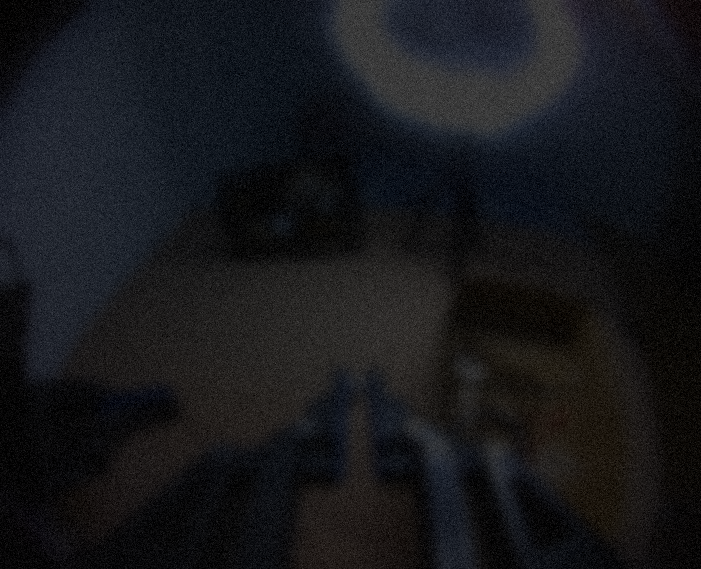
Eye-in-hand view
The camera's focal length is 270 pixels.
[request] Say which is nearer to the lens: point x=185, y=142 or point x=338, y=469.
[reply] Point x=338, y=469
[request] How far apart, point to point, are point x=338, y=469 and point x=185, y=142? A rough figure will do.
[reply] 0.80 metres
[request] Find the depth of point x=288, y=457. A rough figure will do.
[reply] 0.07 metres
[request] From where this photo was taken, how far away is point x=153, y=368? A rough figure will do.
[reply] 0.29 metres
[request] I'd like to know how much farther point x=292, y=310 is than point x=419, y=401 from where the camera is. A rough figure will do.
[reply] 0.11 metres
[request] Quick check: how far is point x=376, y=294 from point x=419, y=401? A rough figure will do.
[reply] 0.16 metres
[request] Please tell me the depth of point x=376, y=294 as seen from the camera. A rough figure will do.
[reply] 0.35 metres
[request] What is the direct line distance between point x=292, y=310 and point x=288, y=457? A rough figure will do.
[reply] 0.29 metres
